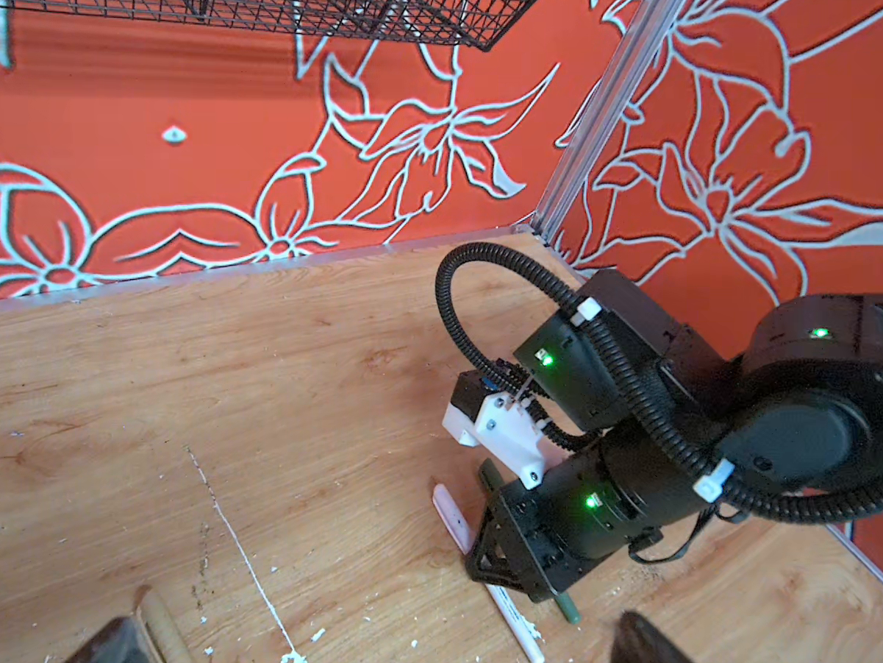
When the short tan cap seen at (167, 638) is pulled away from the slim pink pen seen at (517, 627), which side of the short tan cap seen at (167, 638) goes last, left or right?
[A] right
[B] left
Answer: [A]
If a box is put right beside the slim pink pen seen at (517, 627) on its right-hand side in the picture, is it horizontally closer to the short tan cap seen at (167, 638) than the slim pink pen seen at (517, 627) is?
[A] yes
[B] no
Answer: [B]
